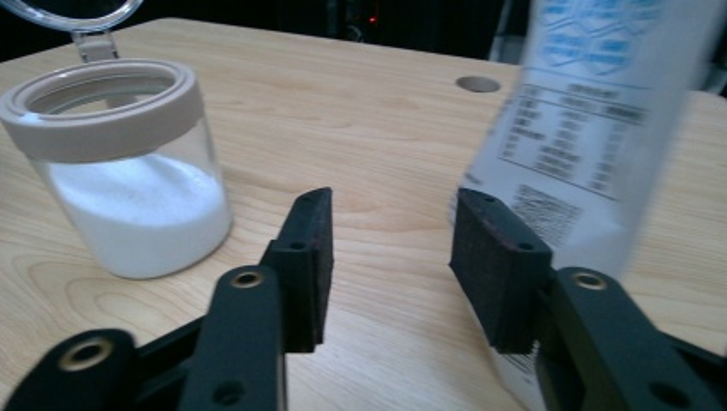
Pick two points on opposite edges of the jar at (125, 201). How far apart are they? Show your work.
Real span ≈ 11.2 cm
Endpoints: (89, 64), (145, 277)
Span in pixels = √((145 - 89)² + (277 - 64)²) = 220 px
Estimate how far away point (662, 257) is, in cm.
21.4
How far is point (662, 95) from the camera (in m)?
0.095
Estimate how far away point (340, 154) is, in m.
0.296
